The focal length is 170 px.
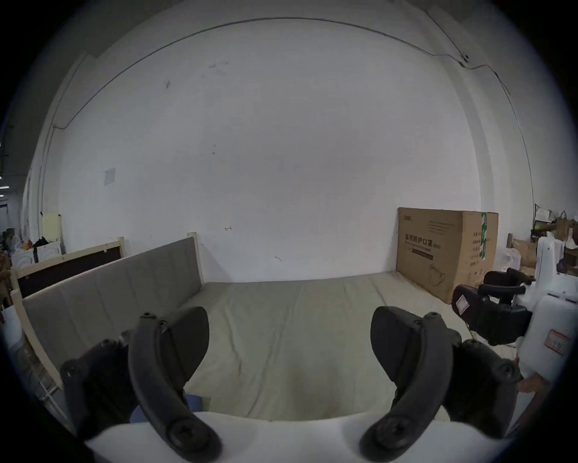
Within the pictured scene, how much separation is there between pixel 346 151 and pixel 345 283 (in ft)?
2.97

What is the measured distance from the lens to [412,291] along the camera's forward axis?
2.685 ft

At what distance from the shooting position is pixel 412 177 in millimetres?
1077

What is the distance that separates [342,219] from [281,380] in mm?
996

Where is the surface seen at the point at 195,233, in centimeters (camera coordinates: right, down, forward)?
(-67.6, 0.8, 112.5)

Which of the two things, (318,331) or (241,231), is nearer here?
(318,331)

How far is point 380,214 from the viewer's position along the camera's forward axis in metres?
1.14

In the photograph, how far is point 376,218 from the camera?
1.14 meters

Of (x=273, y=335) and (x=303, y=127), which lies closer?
(x=273, y=335)

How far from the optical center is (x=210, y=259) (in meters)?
1.16

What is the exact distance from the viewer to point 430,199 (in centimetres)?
108.3

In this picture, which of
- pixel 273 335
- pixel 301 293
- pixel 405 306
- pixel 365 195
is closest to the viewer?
pixel 273 335

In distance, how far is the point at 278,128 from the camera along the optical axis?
104.2 centimetres

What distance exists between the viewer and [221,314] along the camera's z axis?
753 mm

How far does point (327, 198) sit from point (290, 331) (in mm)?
838

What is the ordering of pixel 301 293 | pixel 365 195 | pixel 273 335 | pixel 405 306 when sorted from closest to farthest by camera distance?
pixel 273 335
pixel 405 306
pixel 301 293
pixel 365 195

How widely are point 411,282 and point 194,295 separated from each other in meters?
1.43

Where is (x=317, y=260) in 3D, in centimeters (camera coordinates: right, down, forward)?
(19.6, 19.8, 116.7)

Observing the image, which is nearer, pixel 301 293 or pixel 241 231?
pixel 301 293

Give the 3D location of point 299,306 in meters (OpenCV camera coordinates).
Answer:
(0.055, 0.382, 0.834)

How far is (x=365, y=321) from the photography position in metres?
0.64

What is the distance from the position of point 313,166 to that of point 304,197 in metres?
0.22

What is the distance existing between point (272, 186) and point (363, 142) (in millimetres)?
736
